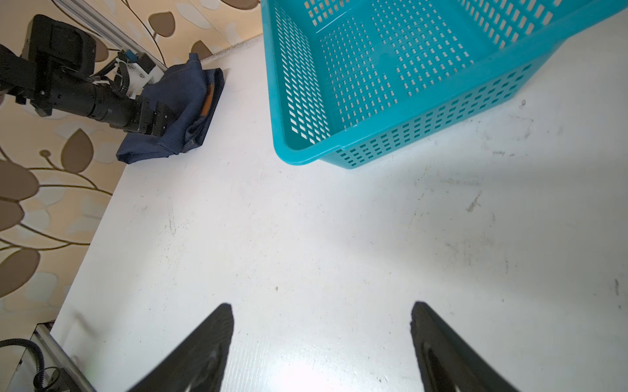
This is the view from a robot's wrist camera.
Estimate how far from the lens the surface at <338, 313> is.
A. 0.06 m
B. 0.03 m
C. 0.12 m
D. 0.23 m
D
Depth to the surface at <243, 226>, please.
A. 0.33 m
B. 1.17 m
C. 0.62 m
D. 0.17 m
A
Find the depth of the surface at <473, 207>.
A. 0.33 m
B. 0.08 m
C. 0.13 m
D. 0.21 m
D
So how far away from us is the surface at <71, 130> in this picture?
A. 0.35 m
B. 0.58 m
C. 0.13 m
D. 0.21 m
B
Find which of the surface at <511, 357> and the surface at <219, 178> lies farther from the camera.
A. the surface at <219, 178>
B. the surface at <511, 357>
A
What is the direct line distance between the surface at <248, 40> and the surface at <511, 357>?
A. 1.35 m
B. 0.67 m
B
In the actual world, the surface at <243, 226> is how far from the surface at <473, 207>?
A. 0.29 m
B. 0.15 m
A
